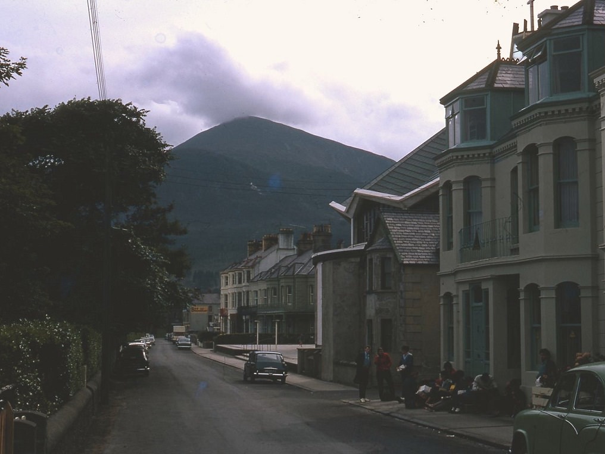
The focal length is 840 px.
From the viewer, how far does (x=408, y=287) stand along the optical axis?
35.7m

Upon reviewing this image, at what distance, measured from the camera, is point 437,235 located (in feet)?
122

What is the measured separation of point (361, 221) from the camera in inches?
1934

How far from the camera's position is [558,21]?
23327 millimetres

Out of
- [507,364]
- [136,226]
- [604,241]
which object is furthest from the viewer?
[136,226]

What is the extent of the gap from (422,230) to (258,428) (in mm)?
18867

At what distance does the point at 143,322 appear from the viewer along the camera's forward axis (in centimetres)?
4418

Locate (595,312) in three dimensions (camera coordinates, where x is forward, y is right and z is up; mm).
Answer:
(22012, 7570, -2211)

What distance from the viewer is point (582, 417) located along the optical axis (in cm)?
962

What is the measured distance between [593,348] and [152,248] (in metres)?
28.8

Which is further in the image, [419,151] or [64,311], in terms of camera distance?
[419,151]

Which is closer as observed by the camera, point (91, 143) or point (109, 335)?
point (109, 335)

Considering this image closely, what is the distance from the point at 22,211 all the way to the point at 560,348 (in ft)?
59.1

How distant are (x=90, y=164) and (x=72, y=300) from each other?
699 cm

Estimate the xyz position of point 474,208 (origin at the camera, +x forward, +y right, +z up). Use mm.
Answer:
(29019, 5898, 622)

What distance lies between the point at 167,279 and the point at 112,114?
9337mm

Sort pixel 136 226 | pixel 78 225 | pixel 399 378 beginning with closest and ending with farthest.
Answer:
pixel 399 378 → pixel 78 225 → pixel 136 226

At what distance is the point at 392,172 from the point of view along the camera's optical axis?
48.2 metres

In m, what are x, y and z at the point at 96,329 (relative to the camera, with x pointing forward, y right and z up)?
(38.99, -9.60, -4.78)

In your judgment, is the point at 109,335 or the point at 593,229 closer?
the point at 593,229

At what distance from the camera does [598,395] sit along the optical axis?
944 centimetres

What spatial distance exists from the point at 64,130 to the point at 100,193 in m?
3.84

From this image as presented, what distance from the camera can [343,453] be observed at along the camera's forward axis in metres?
16.0
